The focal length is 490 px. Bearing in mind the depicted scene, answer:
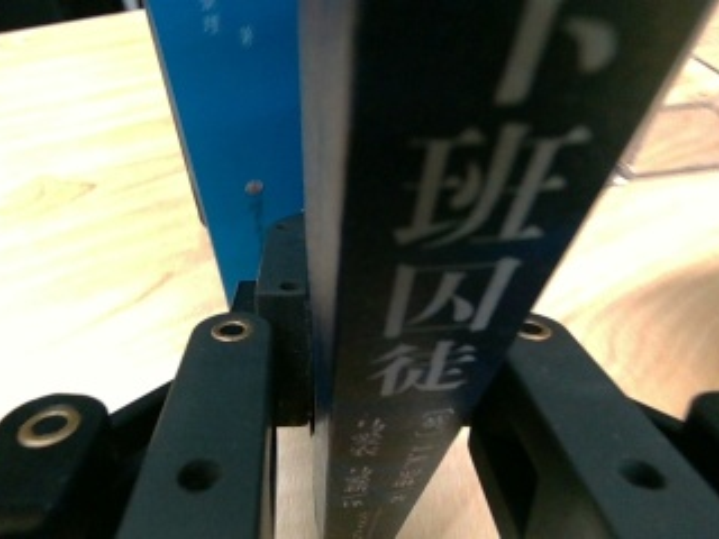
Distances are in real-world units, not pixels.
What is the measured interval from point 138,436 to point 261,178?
69mm

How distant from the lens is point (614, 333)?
151mm

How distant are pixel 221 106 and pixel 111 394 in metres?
0.085

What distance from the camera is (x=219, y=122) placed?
0.345 ft

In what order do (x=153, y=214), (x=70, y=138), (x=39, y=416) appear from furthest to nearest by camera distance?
(x=70, y=138) > (x=153, y=214) > (x=39, y=416)

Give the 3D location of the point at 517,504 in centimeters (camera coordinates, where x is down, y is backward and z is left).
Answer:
(3.3, -7.0, -2.2)

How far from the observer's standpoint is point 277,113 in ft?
0.351

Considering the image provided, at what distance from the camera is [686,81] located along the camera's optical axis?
0.258m

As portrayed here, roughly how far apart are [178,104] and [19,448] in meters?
0.072

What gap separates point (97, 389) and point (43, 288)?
48mm

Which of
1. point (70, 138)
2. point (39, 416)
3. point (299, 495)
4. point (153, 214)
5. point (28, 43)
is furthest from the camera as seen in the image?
point (28, 43)

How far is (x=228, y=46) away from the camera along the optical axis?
0.094 metres

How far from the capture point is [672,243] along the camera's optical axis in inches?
7.03

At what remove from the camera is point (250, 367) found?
0.066 metres

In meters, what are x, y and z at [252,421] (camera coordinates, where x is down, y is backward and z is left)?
(0.018, -0.056, 0.013)

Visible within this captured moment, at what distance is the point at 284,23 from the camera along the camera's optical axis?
0.307ft

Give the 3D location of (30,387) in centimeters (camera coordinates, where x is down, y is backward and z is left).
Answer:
(3.3, -13.0, 9.3)

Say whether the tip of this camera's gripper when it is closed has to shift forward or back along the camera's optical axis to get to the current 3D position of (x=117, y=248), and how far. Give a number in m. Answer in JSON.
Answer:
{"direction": "forward", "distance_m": 0.055}

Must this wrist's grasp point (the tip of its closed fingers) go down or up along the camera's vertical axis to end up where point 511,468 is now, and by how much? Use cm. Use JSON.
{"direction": "down", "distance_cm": 2.7}

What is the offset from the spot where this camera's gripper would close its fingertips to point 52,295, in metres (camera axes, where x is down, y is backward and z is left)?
(0.006, -0.040, 0.102)

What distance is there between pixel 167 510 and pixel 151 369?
0.101 metres

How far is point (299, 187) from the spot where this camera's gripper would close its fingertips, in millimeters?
30

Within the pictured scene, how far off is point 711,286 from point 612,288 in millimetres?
32

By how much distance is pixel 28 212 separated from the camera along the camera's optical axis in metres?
0.178

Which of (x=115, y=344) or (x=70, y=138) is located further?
(x=70, y=138)

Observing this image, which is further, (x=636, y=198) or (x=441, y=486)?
(x=636, y=198)

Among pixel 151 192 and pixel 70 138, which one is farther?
pixel 70 138
